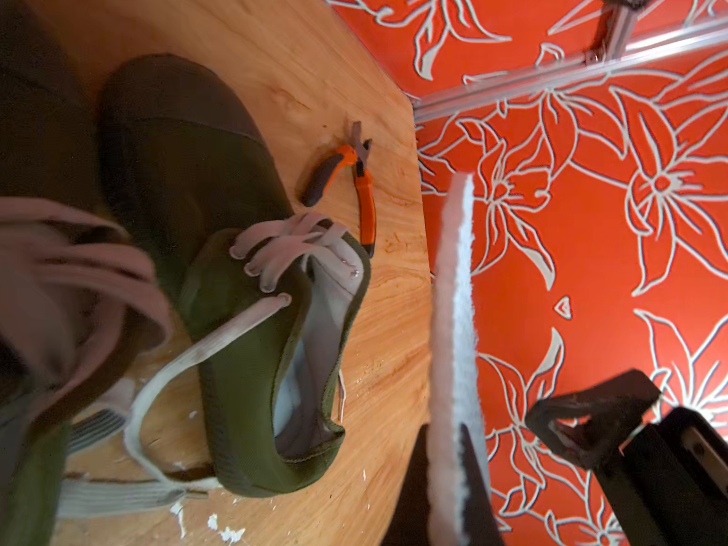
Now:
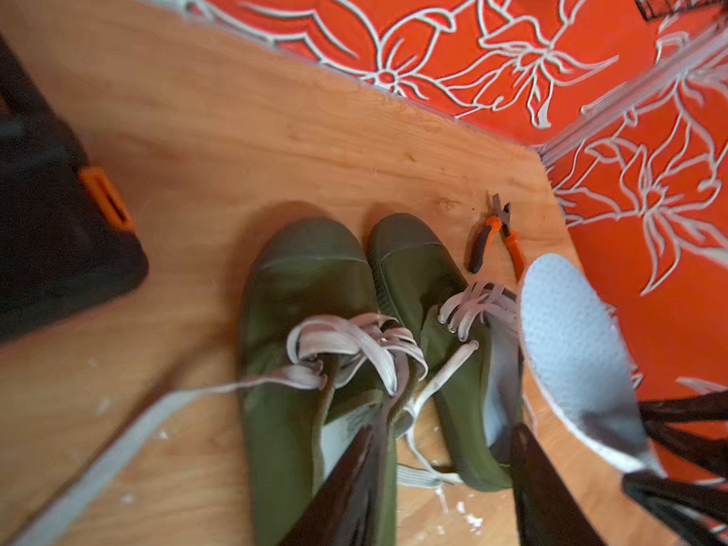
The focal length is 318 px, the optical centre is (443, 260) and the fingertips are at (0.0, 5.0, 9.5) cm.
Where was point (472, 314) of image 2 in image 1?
[290, 255]
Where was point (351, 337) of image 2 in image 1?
out of view
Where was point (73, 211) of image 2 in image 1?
out of view
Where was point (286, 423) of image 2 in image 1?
out of view
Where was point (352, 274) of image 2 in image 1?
[24, 106]
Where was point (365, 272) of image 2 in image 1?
[70, 120]
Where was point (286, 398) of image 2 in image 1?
out of view
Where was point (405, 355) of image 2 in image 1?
[116, 301]
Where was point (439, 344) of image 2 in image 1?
[223, 293]
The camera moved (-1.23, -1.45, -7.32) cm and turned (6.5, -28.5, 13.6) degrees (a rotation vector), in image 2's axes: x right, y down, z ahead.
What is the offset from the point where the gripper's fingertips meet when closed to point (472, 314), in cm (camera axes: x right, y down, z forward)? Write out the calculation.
Match in image 1: (290, 255)
Lens distortion: small
With the camera's turn undone = (290, 255) rotated by (-6.5, 28.5, -13.6) degrees = (464, 305)
Parallax in y = 305 − 314 = -9 px, too small to triangulate
Depth ≈ 26.6 cm
Right of the camera ≈ 2.5 cm
Down from the camera ≈ 4.2 cm
From the fingertips = (right, down, depth) − fingertips = (2.5, 4.2, 26.6) − (0.0, 5.0, 9.5) = (2.5, -0.8, 17.1) cm
Between the fingers? no
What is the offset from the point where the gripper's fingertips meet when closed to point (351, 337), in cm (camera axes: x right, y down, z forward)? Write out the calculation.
Match in image 1: out of view, so can't triangulate
Depth ≈ 18.2 cm
Right of the camera ≈ -5.2 cm
Down from the camera ≈ 4.2 cm
From the fingertips = (right, down, depth) − fingertips = (-5.2, 4.2, 18.2) − (0.0, 5.0, 9.5) = (-5.2, -0.8, 8.7) cm
Between the fingers? no
